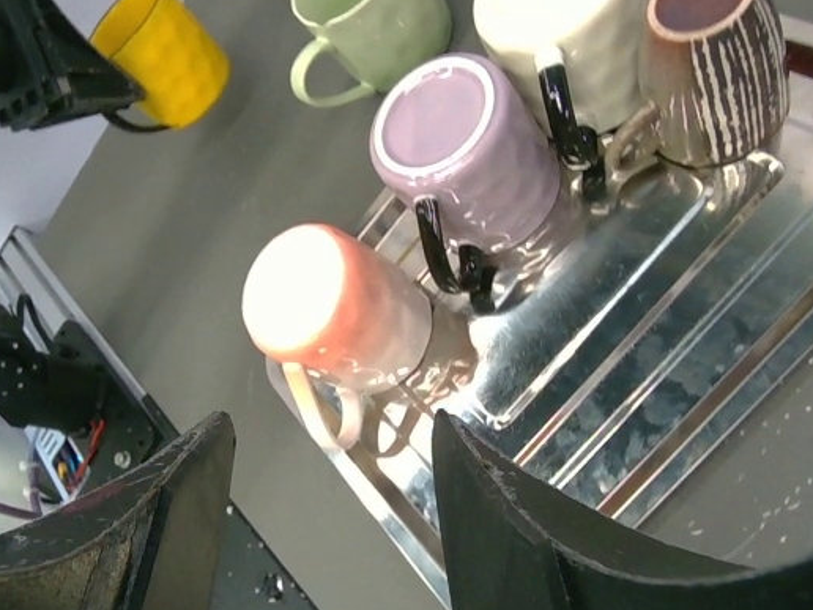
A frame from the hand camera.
Query: Which is safer from a crop that removes the top part of the photo, the dark brown mug at pixel (714, 78) or the cream mug at pixel (333, 312)?
Result: the cream mug
Query: Is the dark brown mug at pixel (714, 78) farther from the left or right edge of the photo?
Result: left
Query: Which of the cream mug at pixel (333, 312) or the dark brown mug at pixel (714, 78) does not have the other one to its left, from the camera's view?
Result: the cream mug
